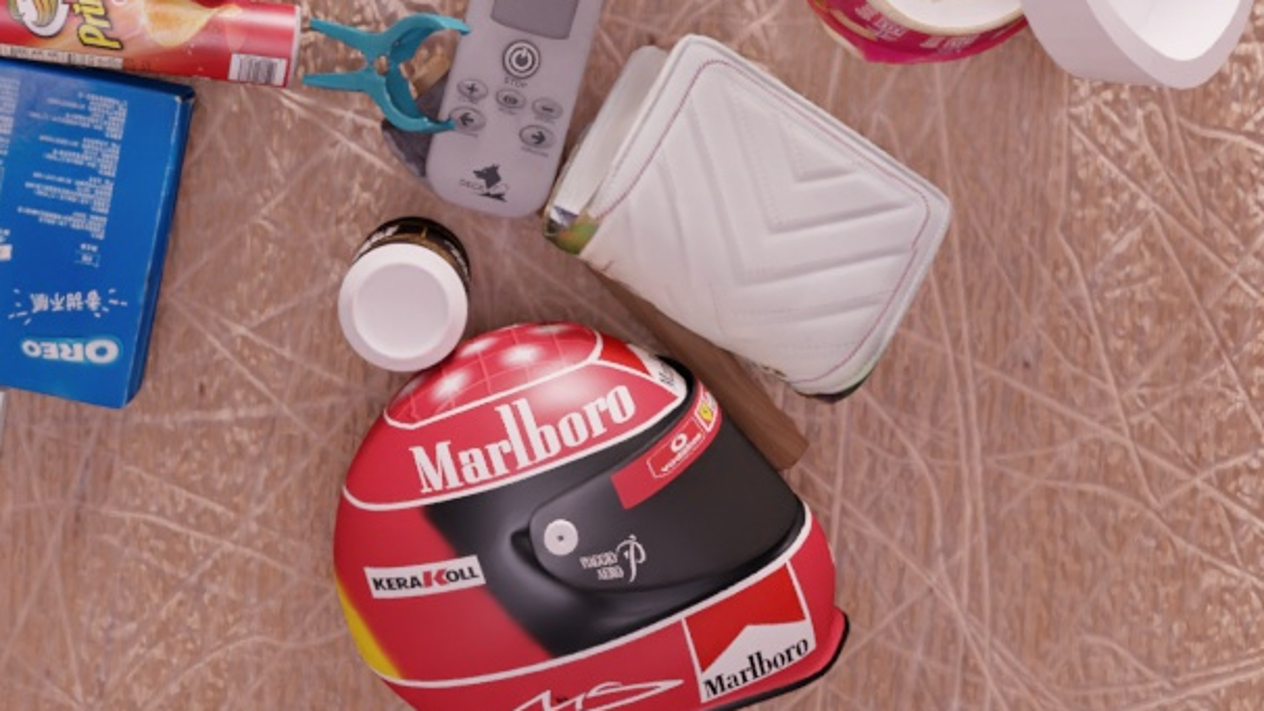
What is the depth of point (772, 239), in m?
1.046
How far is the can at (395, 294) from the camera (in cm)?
111.2
